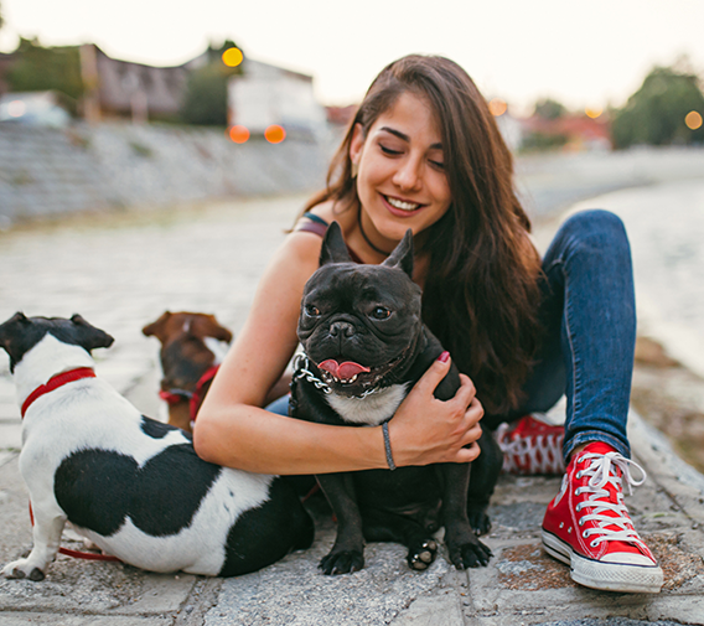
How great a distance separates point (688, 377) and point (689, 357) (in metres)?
0.62

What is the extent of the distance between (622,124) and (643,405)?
275 ft

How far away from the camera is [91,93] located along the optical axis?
96.9 ft

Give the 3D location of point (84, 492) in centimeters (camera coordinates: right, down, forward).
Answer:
(-80, 54, 185)

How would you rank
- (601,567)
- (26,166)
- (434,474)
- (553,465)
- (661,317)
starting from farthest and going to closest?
(26,166) > (661,317) > (553,465) > (434,474) > (601,567)

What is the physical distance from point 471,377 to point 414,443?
64 cm

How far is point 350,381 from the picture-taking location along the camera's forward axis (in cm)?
177

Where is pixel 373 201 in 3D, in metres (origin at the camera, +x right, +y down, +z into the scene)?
(0.08, -0.43, 2.41)

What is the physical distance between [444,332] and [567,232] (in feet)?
2.14

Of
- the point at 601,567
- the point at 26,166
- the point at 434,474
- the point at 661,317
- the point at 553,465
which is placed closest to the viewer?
the point at 601,567

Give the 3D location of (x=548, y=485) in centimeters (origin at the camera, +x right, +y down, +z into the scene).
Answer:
(83, 72, 259)

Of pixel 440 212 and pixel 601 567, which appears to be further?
pixel 440 212

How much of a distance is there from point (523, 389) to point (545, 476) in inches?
15.1

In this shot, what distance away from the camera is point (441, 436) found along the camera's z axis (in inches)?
77.8

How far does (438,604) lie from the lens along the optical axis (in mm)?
1781

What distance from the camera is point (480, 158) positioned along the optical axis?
237 cm

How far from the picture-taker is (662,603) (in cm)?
171

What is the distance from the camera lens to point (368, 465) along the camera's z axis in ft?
6.59

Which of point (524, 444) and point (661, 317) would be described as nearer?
point (524, 444)

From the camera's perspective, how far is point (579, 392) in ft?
7.26

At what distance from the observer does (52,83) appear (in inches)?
1256

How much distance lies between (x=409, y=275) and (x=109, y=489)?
3.74 feet
